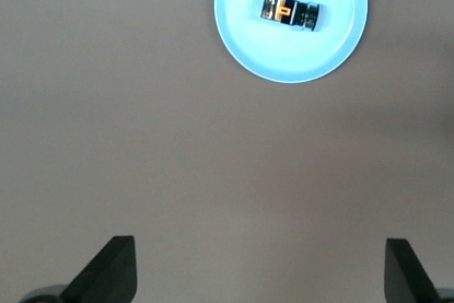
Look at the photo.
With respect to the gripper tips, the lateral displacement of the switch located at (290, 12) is 14 millimeters to the right.
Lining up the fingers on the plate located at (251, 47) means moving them 36 millimeters to the left and 97 millimeters up.
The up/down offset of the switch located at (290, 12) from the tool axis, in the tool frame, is 136 millimeters up.
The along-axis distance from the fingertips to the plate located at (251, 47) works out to 386 millimeters.
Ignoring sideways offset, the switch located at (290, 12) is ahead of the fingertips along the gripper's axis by 346 millimeters.
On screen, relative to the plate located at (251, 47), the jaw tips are lower.
